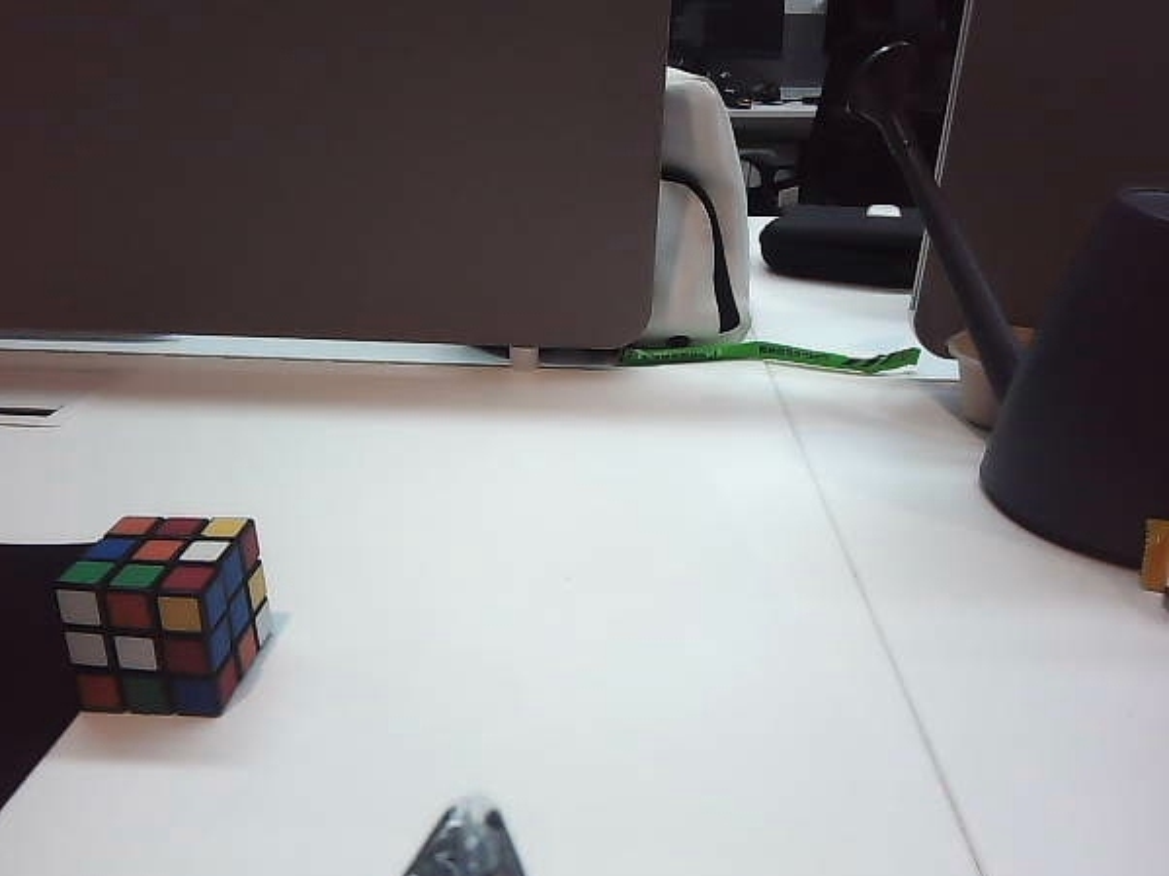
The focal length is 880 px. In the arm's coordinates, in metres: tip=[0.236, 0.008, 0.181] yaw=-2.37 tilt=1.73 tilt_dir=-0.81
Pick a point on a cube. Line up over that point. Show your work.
Cube: at (164, 615)
Going straight down, the gripper lands: below the picture
Gap right in the picture ≈ -0.141 m
Gap up in the picture ≈ 0.211 m
Picture right, in the arm's axes = (cos(yaw), sin(yaw)) = (cos(-2.37), sin(-2.37)) = (-0.717, -0.697)
Picture up, in the arm's axes = (-sin(yaw), cos(yaw)) = (0.697, -0.717)
Move = gap right · picture right + gap up · picture up = -0.141 · (-0.717, -0.697) + 0.211 · (0.697, -0.717) = (0.248, -0.053) m
New position = tip + move = (0.236, 0.008) + (0.248, -0.053) = (0.484, -0.045) m
Length of the move = √(0.248² + (-0.053)²) = 0.254 m
Lined up to begin with (within 0.02 m)? 0.254 ≥ 0.02, so no
